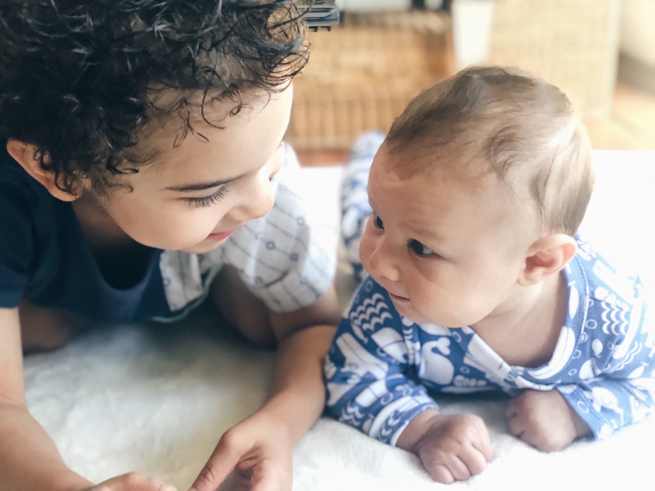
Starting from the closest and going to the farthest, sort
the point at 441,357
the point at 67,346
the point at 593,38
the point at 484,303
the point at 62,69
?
the point at 62,69
the point at 484,303
the point at 441,357
the point at 67,346
the point at 593,38

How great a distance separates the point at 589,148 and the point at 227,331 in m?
0.50

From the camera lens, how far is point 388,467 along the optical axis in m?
0.59

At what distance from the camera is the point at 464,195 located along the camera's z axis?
19.2 inches

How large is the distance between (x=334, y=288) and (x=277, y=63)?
1.42ft

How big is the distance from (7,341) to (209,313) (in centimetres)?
29

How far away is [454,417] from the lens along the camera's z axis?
60 cm

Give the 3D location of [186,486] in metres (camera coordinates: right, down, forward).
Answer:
(-0.13, 0.23, 0.59)

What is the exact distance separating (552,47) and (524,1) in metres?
0.15

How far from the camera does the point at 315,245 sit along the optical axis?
721 millimetres

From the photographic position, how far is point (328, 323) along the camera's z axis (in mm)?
773

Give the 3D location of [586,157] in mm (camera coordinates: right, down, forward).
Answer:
(212, -72, 515)

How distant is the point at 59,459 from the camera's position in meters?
0.56

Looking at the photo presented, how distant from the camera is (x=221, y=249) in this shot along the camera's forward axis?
2.36 feet

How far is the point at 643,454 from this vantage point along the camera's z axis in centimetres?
59

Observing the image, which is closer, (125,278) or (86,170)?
(86,170)

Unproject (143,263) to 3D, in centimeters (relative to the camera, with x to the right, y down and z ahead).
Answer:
(-21, 2, 72)

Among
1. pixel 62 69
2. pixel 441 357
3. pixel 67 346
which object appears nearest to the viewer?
pixel 62 69

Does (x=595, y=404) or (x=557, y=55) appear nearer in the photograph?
(x=595, y=404)

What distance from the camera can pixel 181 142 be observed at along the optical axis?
47 centimetres

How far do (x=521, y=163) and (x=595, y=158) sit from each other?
0.14 meters

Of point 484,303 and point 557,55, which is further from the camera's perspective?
point 557,55

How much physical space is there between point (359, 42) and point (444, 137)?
4.16 ft
